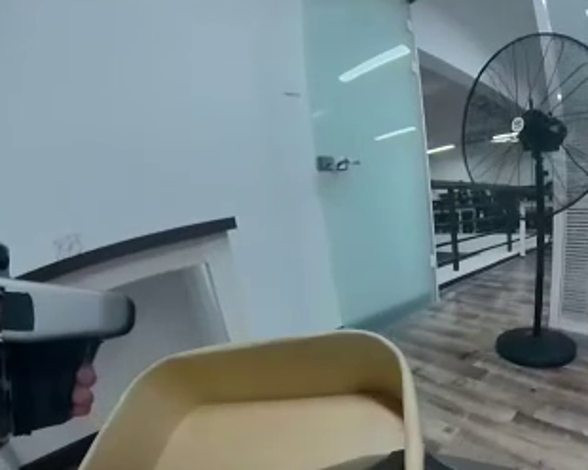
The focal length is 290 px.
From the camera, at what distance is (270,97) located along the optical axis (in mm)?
1701

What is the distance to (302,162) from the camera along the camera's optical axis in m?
1.77

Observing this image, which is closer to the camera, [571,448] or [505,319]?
[571,448]

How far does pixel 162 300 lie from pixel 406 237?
1645 mm

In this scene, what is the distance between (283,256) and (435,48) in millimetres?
2549

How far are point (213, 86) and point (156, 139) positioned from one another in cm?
39.5

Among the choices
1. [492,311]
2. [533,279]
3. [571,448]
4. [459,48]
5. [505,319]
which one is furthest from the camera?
[459,48]

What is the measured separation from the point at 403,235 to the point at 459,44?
2.42m

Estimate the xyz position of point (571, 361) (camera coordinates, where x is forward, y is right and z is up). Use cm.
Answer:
(88.7, 134.6, -57.5)

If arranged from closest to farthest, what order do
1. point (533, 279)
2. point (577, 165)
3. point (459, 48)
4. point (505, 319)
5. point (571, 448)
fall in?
point (571, 448), point (577, 165), point (505, 319), point (533, 279), point (459, 48)

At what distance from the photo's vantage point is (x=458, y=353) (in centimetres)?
131.5

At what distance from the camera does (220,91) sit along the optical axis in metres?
1.60

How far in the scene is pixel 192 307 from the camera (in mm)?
1376

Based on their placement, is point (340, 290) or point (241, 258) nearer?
point (241, 258)

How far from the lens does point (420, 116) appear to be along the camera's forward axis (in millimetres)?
2191

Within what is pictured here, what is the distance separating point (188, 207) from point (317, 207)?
708 mm

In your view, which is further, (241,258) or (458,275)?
(458,275)

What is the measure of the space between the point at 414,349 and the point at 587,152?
1.48m

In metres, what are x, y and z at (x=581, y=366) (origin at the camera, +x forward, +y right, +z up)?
(0.822, 1.348, -0.582)

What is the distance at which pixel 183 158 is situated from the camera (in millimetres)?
1516

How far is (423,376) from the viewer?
1204mm

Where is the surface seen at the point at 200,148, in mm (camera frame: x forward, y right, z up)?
(1549, -475, 432)

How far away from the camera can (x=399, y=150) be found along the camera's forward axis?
2084 mm
